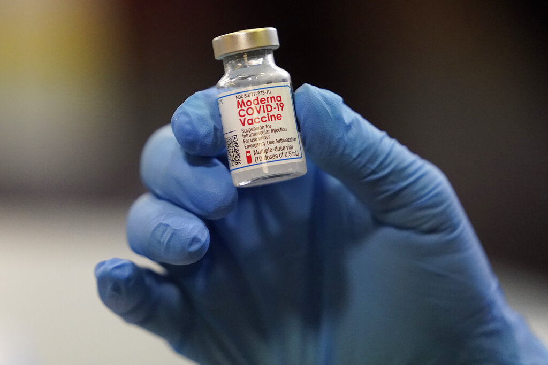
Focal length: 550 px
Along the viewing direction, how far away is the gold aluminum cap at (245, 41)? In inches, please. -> 6.7 inches
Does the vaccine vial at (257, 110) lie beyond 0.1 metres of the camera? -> Yes
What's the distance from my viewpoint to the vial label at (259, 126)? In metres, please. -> 0.166 metres
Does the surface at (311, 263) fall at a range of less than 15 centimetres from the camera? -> No
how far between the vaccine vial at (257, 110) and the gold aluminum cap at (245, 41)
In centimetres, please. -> 2.3 centimetres
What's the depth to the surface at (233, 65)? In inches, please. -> 7.2 inches
